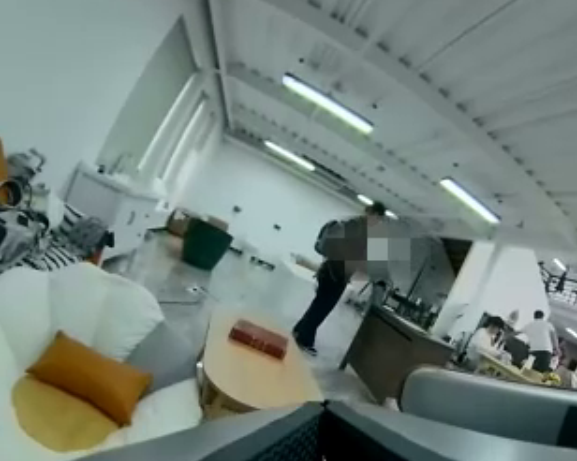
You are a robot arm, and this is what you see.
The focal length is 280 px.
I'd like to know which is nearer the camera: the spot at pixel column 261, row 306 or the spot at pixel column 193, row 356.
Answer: The spot at pixel column 193, row 356, it seems.
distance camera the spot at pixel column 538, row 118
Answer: About 1.92 meters from the camera.
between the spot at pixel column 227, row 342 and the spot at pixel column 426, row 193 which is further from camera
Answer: The spot at pixel column 426, row 193.
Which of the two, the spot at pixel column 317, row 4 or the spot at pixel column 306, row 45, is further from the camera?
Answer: The spot at pixel column 306, row 45 is farther.
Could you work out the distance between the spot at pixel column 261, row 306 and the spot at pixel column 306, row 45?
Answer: Roughly 3.19 meters.
